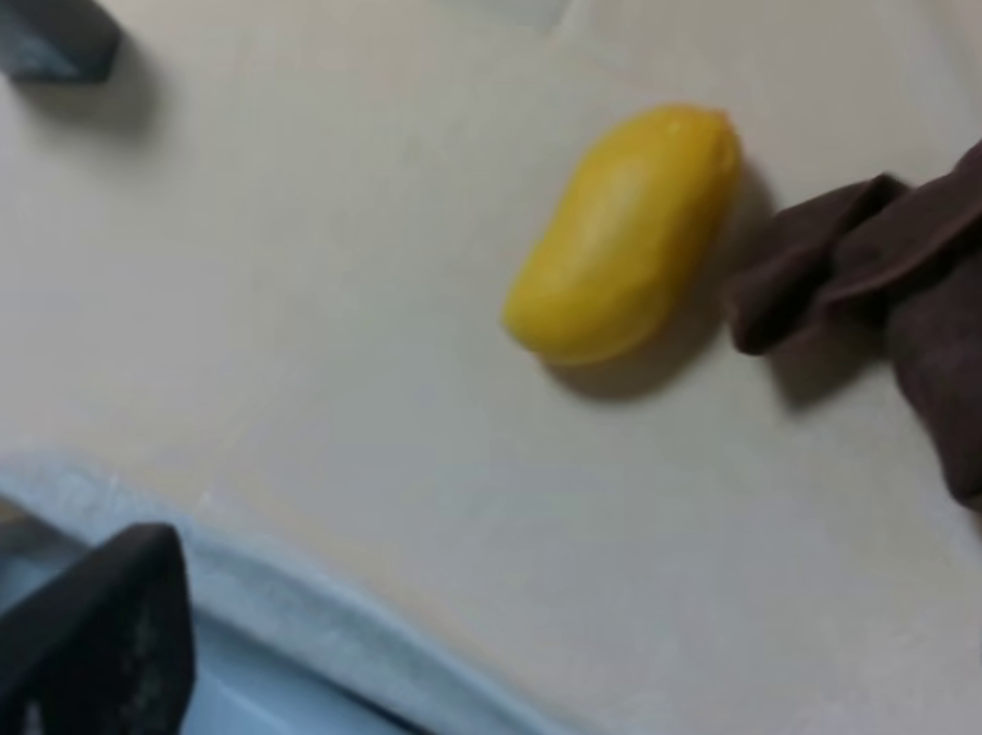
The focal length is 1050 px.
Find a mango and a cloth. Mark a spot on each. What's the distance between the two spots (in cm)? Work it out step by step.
Mango: at (622, 231), depth ≈ 39.3 cm
Cloth: at (974, 322), depth ≈ 36.0 cm
Gap across the image ≈ 12.2 cm
Depth gap = 39.3 - 36.0 = 3.3 cm
Straight-line distance = sqrt(gap across the image^2 + depth gap^2) = sqrt(12.2^2 + 3.3^2) = 12.6 cm
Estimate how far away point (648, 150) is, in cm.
39.8
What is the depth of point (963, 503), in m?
0.365
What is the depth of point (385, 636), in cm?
43.3
